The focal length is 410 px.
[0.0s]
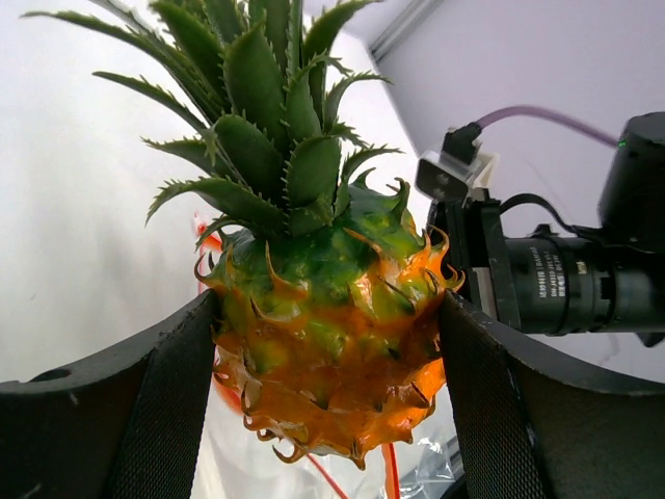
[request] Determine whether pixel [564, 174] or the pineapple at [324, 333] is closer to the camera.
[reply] The pineapple at [324, 333], I think.
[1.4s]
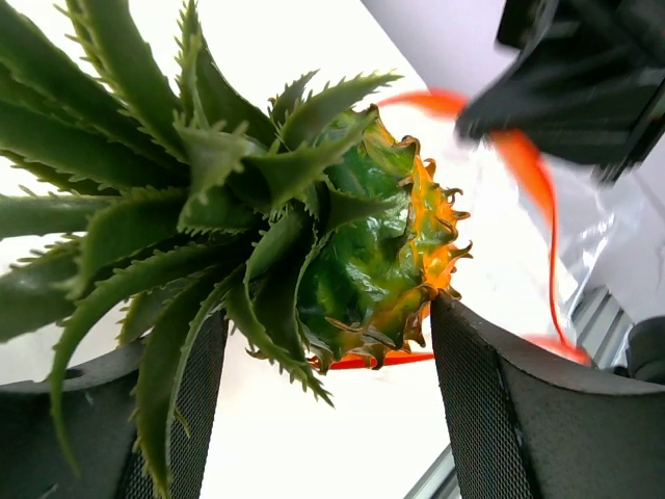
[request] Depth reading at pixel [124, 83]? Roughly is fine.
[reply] 78 mm or so.
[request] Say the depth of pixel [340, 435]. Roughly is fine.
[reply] Its depth is about 263 mm.
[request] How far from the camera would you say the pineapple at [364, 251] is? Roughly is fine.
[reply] Somewhere near 114 mm.
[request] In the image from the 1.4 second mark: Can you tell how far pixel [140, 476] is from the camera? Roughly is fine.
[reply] Roughly 78 mm from the viewpoint.
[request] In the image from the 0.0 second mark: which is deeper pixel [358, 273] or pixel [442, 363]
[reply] That's pixel [442, 363].
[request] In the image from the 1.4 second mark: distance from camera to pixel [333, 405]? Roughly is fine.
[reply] 272 mm or so.
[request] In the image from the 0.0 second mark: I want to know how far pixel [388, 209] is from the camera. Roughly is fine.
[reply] It's 129 mm away.
